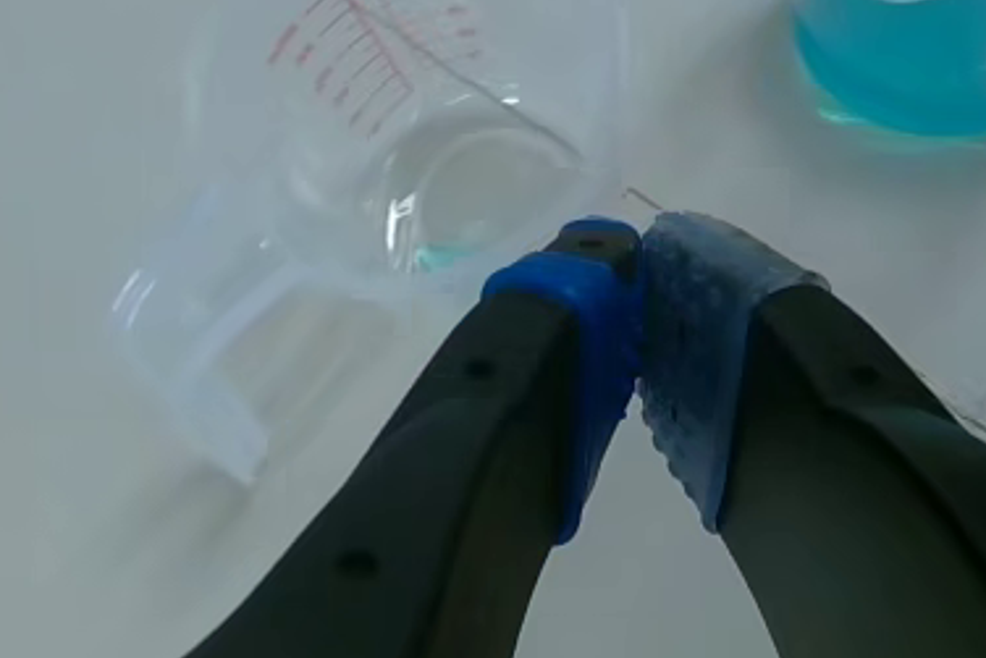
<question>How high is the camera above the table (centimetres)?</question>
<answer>The lens's height over the table is 26.7 cm.</answer>
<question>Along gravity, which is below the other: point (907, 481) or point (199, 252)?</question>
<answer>The one that's lower is point (199, 252).</answer>
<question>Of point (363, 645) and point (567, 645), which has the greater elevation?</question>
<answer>The one that's higher is point (363, 645).</answer>
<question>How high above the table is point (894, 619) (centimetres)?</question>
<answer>Measured up from the table, point (894, 619) is at 18.1 cm.</answer>
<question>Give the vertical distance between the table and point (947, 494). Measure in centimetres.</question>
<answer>Measured up from the table, point (947, 494) is at 18.8 cm.</answer>
